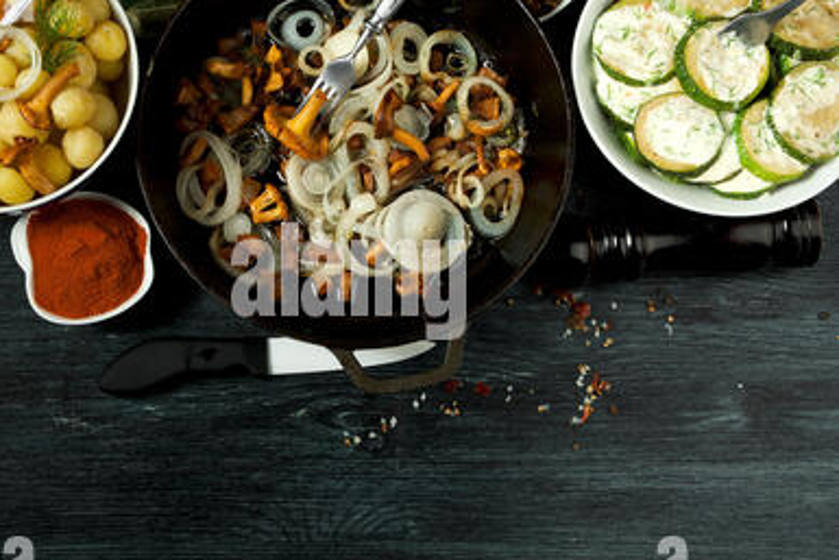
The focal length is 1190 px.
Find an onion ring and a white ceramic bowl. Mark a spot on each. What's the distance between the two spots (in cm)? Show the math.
Onion ring: at (208, 197), depth ≈ 77.0 cm
White ceramic bowl: at (29, 264), depth ≈ 75.9 cm
Offset across the image ≈ 12.1 cm
Depth offset = 77.0 - 75.9 = 1.1 cm
Total distance = √(offset across the image² + depth offset²) = √(12.1² + 1.1²) = 12.1 cm
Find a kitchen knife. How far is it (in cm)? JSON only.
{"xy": [232, 360], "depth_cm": 80.2}
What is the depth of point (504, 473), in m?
0.828
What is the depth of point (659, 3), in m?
0.741
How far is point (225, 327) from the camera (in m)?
0.824
